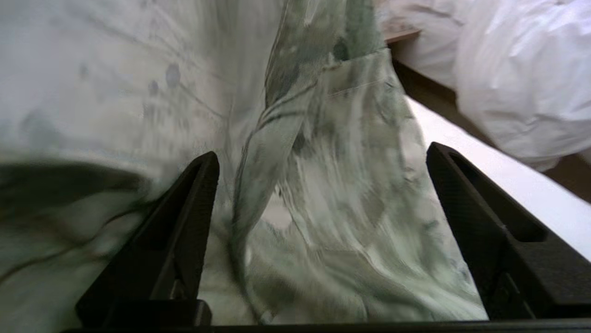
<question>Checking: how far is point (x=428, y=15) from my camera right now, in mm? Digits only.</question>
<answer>1195</answer>
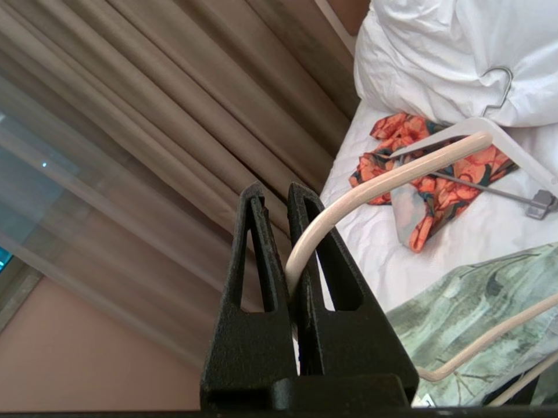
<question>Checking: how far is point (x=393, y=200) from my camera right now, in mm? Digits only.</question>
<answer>890</answer>
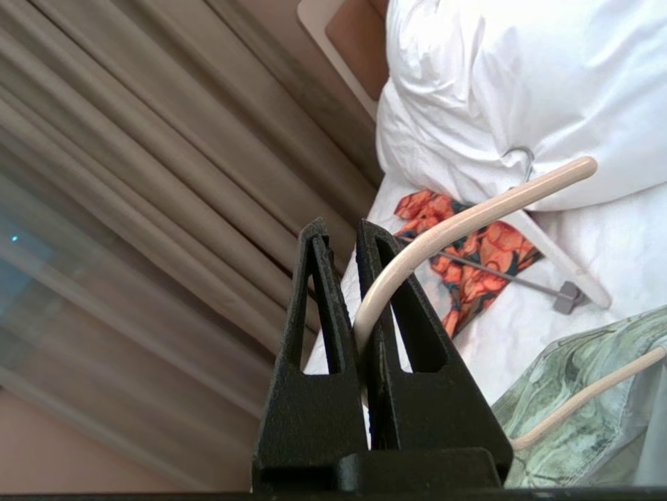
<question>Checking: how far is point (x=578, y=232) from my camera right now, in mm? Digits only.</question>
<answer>781</answer>
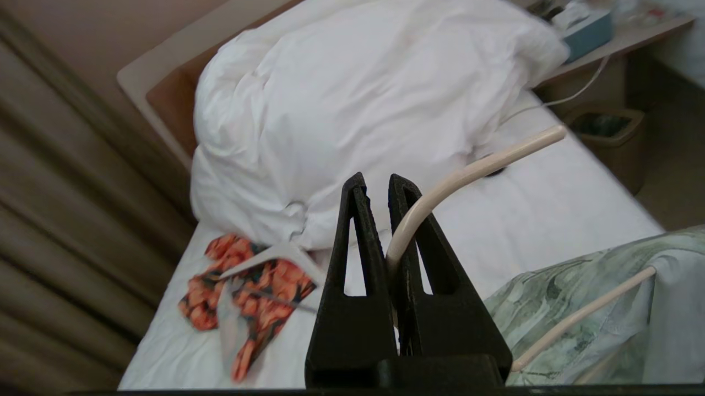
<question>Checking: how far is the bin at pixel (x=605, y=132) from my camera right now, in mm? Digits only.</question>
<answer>1190</answer>
